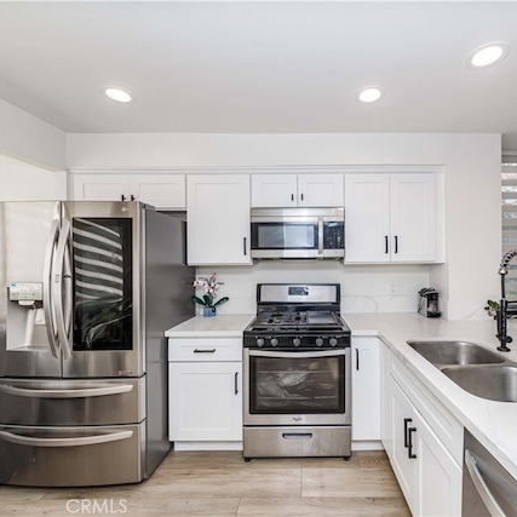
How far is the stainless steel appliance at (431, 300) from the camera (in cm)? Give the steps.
Opposite edges: (429, 287), (429, 317)
Actual size ≈ 26.0 cm
Apparent size = 317 − 287 = 30 px
Focal length ≈ 320 px
Depth = focal length × actual size ÷ apparent size = 320 × 26.0 ÷ 30 = 277.3 cm
